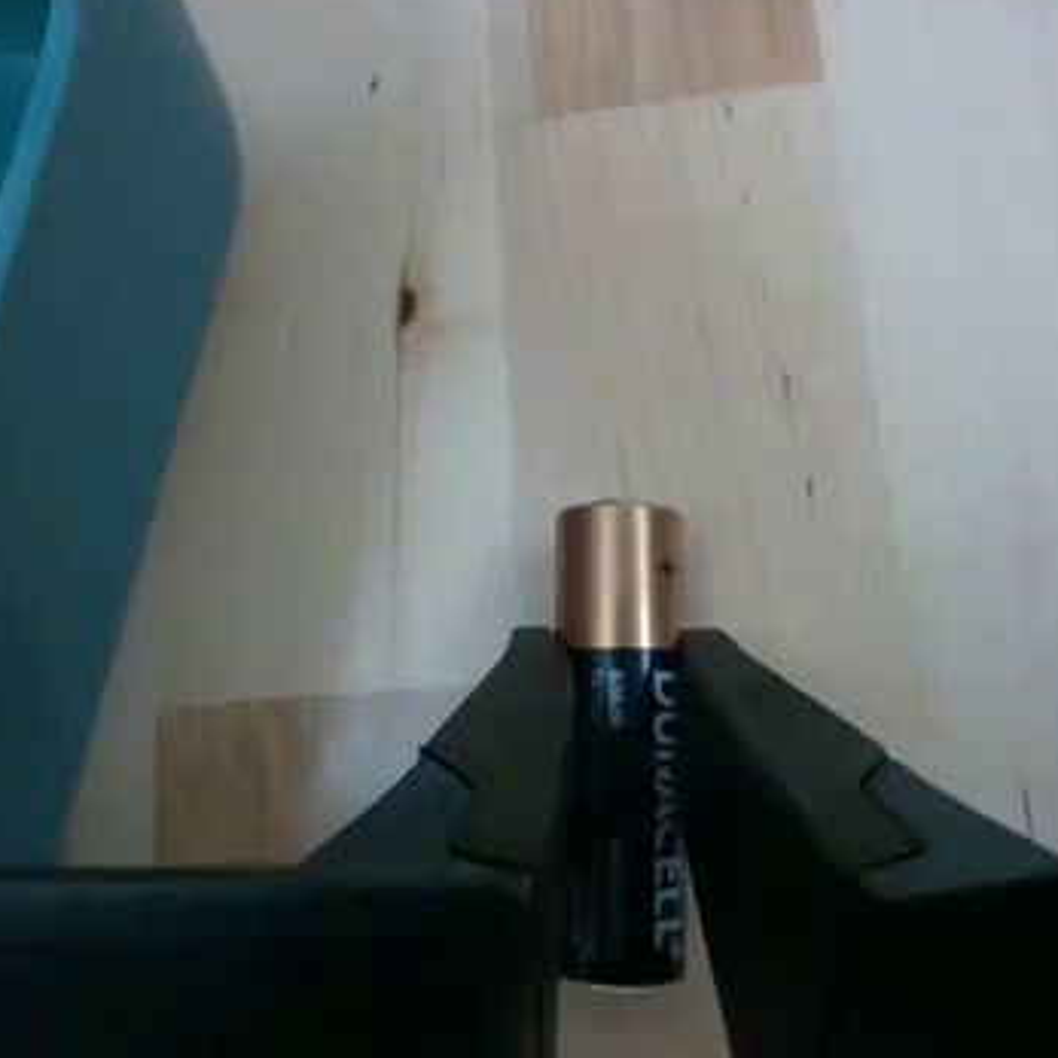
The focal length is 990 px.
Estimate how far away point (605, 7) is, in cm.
13.8
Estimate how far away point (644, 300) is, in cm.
12.7
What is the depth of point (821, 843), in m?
0.064
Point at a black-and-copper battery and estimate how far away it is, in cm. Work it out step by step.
Location: (617, 535)
Edge pixels: (618, 504), (623, 986)
Size in the image = sqrt((623 - 618)^2 + (986 - 504)^2) = 482 px
Physical size ≈ 4.7 cm
Distance from the camera = focal length * physical size / size in the image = 990 * 4.7 / 482 = 9.7 cm
